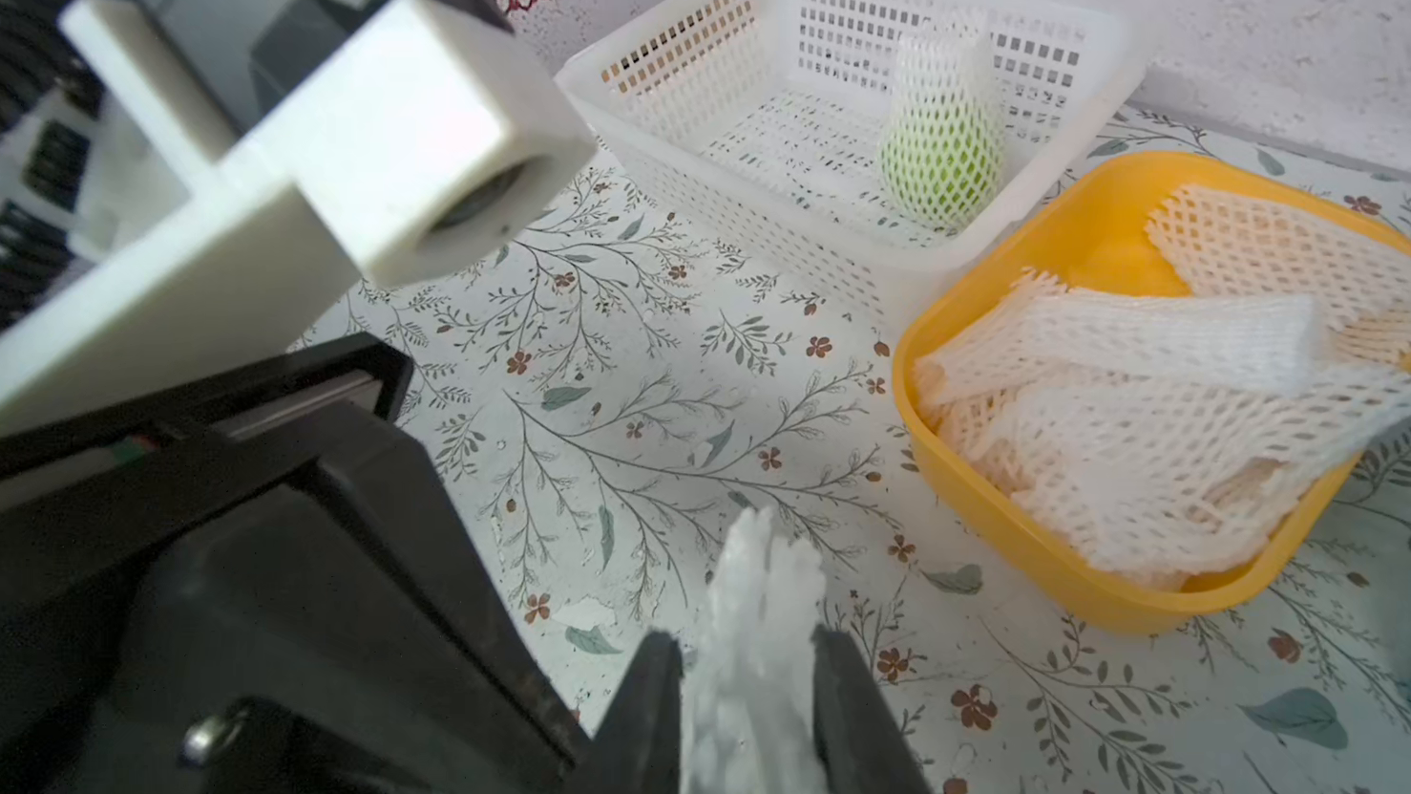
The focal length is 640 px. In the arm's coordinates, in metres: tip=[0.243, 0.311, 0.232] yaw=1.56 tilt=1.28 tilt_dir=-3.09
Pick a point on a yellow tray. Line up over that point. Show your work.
Yellow tray: pixel (1083, 240)
Going straight down, the gripper lands at: (751, 671)
Offset right in the picture ≈ 0.170 m
Offset up in the picture ≈ 0.279 m
Picture right, in the arm's axes = (cos(yaw), sin(yaw)) = (cos(1.56), sin(1.56)) = (0.011, 1.000)
Picture up, in the arm's axes = (-sin(yaw), cos(yaw)) = (-1.000, 0.011)
Move = offset right × picture right + offset up × picture up = 0.170 × (0.011, 1.000) + 0.279 × (-1.000, 0.011) = (-0.277, 0.173) m
Target = tip + move = (0.243, 0.311) + (-0.277, 0.173) = (-0.034, 0.484) m
Distance to move = √((-0.277)² + 0.173²) = 0.327 m
Already lined up (within 0.02 m)? 0.327 ≥ 0.02, so no
